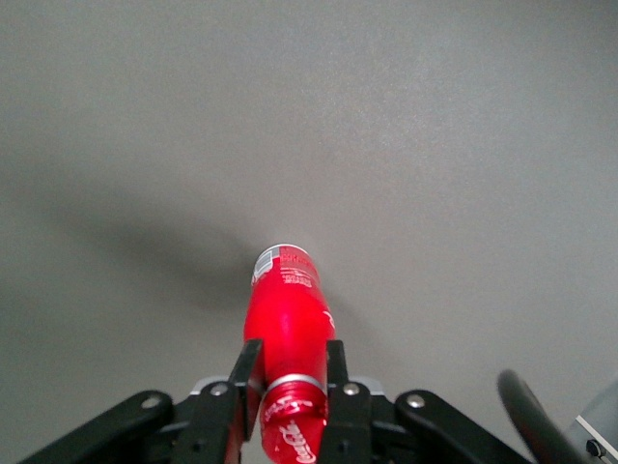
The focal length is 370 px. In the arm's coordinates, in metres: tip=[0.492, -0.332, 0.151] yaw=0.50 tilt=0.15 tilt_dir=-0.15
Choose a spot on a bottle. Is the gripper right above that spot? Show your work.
Bottle: at (285, 309)
Where the gripper would land: (290, 360)
Offset right in the picture ≈ 0.000 m
Offset up in the picture ≈ 0.008 m
Picture right, in the arm's axes = (cos(yaw), sin(yaw)) = (cos(0.50), sin(0.50)) = (0.878, 0.479)
Picture up, in the arm's axes = (-sin(yaw), cos(yaw)) = (-0.479, 0.878)
Move = offset right · picture right + offset up · picture up = 0.000 · (0.878, 0.479) + 0.008 · (-0.479, 0.878) = (-0.004, 0.007) m
Goal = tip + move = (0.492, -0.332) + (-0.004, 0.007) = (0.488, -0.325) m
Length of the move = √((-0.004)² + 0.007²) = 0.008 m
Lined up (within 0.02 m)? 0.008 < 0.02, so yes
